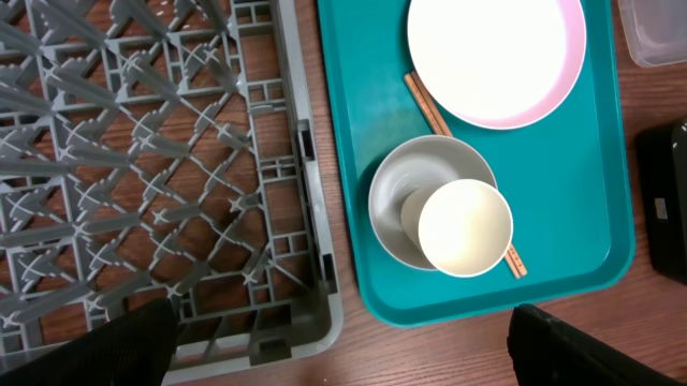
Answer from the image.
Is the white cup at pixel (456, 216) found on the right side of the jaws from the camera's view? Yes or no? yes
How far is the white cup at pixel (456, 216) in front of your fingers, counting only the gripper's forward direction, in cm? Approx. 16.3 centimetres.
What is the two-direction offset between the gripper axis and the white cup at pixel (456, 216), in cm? 8.6 centimetres to the right; 6.1 centimetres down.
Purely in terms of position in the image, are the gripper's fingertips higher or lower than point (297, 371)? Higher.
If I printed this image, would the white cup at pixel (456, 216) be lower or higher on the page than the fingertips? Higher.
